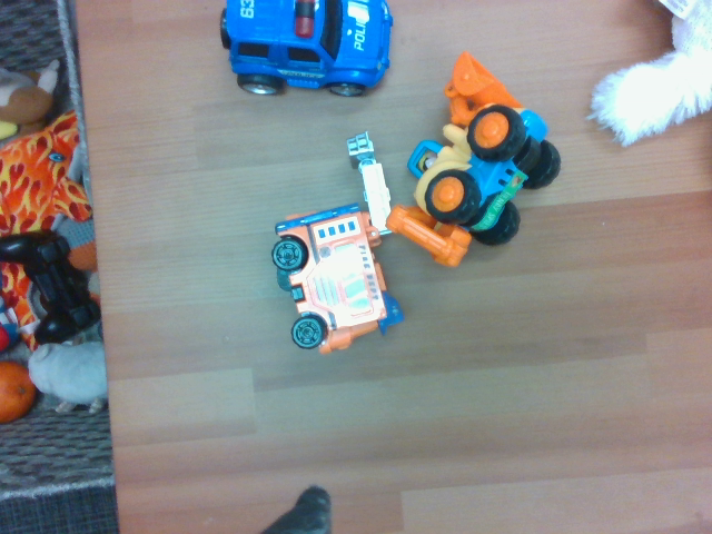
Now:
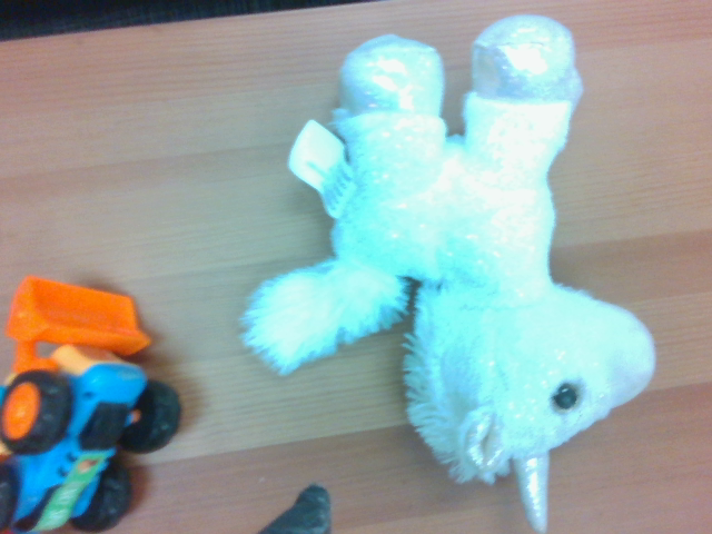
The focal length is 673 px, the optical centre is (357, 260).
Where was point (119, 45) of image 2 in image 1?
out of view
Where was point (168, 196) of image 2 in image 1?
[529, 11]
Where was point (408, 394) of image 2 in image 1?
out of view
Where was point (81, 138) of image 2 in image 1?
out of view
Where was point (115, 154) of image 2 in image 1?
out of view
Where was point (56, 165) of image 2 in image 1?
out of view
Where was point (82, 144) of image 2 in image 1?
out of view
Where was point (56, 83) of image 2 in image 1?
out of view
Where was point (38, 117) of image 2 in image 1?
out of view
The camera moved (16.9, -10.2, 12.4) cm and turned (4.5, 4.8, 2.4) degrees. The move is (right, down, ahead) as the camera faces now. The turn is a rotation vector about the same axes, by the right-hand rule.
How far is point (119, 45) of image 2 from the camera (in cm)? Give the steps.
Same point in image 1: out of view, so can't triangulate
Depth by eye ≈ 36.5 cm
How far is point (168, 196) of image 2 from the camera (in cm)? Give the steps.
Same point in image 1: (529, 11)
Lens distortion: small
With the camera's turn undone = (529, 11) rotated by (-4.5, -4.8, -2.4) degrees = (458, 68)
Disparity in x = 458 - 168 = 290 px
Pixels from centre = 458 - 357 = 101 px
Depth = (focal length · move right - pixels from centre · move ahead) / disparity = (673 · 16.9 - 101 · 12.4) / 290 = (11373.7 - 1252.4) / 290 = 10121.3 / 290 = 34.9 cm
